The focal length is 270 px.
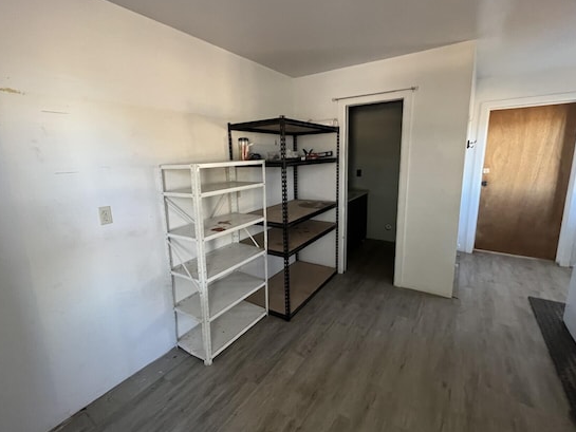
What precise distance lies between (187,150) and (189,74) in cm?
56

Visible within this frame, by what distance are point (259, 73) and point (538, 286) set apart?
3.66 meters

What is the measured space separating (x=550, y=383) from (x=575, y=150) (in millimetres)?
2927

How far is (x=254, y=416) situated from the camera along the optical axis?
155cm

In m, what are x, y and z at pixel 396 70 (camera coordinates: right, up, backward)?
(1.02, 1.39, -2.57)

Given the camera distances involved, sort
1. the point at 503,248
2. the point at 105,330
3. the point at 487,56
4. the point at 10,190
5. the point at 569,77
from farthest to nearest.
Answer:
1. the point at 503,248
2. the point at 569,77
3. the point at 487,56
4. the point at 105,330
5. the point at 10,190

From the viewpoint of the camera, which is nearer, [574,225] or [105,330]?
[105,330]

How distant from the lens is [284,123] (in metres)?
2.10

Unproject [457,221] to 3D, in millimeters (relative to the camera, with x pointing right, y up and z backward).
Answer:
(1540, -39, -2579)

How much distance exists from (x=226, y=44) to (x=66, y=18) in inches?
43.5

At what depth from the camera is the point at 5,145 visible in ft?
3.79

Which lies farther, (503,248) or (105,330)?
(503,248)

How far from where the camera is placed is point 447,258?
2.70m

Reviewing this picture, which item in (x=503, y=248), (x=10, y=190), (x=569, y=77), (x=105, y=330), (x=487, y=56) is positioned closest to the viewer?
(x=10, y=190)

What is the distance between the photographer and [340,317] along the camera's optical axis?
2.48 meters

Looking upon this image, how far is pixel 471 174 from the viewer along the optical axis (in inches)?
149

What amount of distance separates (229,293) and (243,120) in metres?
1.56

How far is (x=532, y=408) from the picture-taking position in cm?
162

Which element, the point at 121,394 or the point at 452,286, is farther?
the point at 452,286

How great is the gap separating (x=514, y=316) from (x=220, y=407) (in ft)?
8.27

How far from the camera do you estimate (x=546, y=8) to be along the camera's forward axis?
174cm

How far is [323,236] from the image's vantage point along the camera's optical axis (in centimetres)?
321

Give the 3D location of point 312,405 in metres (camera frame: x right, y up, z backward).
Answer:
(0.13, -1.10, -1.63)
